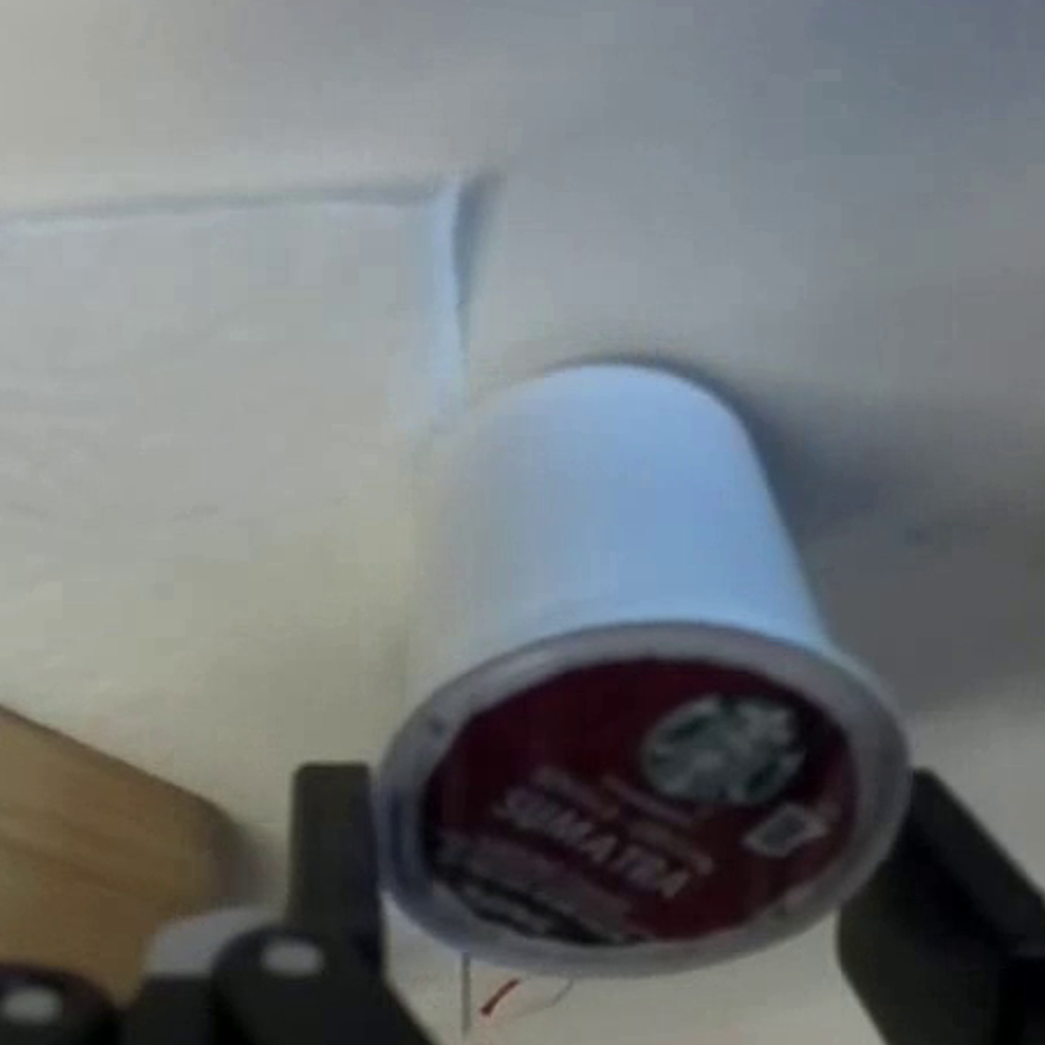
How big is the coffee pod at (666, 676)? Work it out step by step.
Actual size: about 5.9 cm
Edges: (600, 973), (727, 403)
Size in pixels = sqrt((727 - 600)^2 + (973 - 403)^2) = 584 px
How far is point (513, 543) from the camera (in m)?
0.153
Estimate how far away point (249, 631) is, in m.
0.208
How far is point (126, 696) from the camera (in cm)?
21.7
